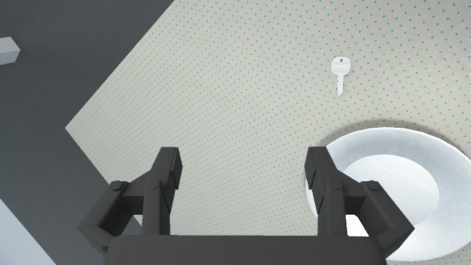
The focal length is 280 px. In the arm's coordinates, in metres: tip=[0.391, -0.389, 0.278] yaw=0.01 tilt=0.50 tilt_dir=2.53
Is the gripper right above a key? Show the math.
Key: pixel (341, 70)
Where the gripper would land: (331, 51)
Error right in the image ≈ 0.016 m
Error up in the image ≈ -0.023 m
Image right, in the arm's axes = (cos(yaw), sin(yaw)) = (cos(0.01), sin(0.01)) = (1.000, 0.010)
Image up, in the arm's axes = (-sin(yaw), cos(yaw)) = (-0.010, 1.000)
Move = error right × image right + error up × image up = 0.016 × (1.000, 0.010) + (-0.023) × (-0.010, 1.000) = (0.016, -0.023) m
Target = tip + move = (0.391, -0.389) + (0.016, -0.023) = (0.407, -0.412) m
Distance to move = √(0.016² + (-0.023)²) = 0.028 m
Lined up (within 0.02 m)? 0.028 ≥ 0.02, so no
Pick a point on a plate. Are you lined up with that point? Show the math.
Plate: pixel (413, 185)
Where the gripper would land: (331, 51)
Error right in the image ≈ 0.133 m
Error up in the image ≈ -0.173 m
Image right, in the arm's axes = (cos(yaw), sin(yaw)) = (cos(0.01), sin(0.01)) = (1.000, 0.010)
Image up, in the arm's axes = (-sin(yaw), cos(yaw)) = (-0.010, 1.000)
Move = error right × image right + error up × image up = 0.133 × (1.000, 0.010) + (-0.173) × (-0.010, 1.000) = (0.135, -0.172) m
Target = tip + move = (0.391, -0.389) + (0.135, -0.172) = (0.526, -0.561) m
Distance to move = √(0.135² + (-0.172)²) = 0.219 m
Lined up (within 0.02 m)? 0.219 ≥ 0.02, so no
